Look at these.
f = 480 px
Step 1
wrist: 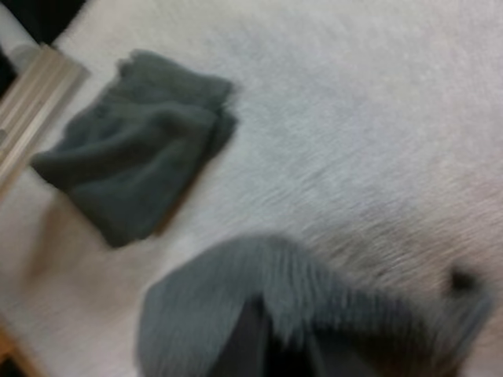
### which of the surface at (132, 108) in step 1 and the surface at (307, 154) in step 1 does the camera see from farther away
The surface at (132, 108) in step 1.

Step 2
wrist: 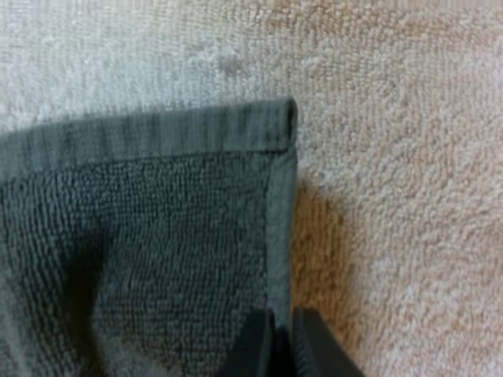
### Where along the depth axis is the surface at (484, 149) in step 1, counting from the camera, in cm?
Approximately 29.9 centimeters.

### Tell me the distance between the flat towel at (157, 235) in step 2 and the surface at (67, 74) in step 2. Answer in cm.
Approximately 6.7 centimeters.

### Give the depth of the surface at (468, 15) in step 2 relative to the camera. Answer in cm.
Approximately 16.9 centimeters.

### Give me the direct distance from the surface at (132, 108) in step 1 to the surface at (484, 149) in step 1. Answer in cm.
Approximately 28.1 centimeters.

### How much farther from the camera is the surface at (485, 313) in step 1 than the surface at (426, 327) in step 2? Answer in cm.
11.1 centimeters.

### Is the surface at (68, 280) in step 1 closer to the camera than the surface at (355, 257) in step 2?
Nope.

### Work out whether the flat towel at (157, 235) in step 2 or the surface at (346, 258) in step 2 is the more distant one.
The surface at (346, 258) in step 2.

